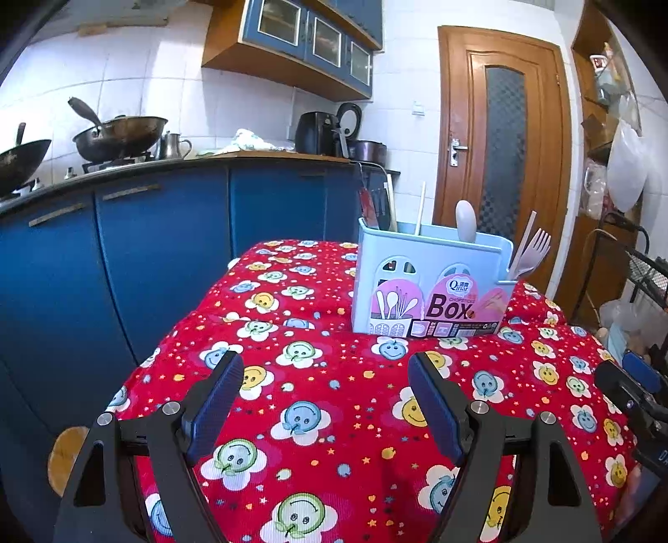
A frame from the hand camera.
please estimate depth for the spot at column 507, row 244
approx. 262 mm
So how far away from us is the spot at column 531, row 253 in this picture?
approx. 215 mm
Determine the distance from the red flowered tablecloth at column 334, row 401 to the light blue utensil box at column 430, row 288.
approx. 138 mm
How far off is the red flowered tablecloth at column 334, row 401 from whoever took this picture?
approx. 179 mm
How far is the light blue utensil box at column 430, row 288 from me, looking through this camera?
approx. 236 mm
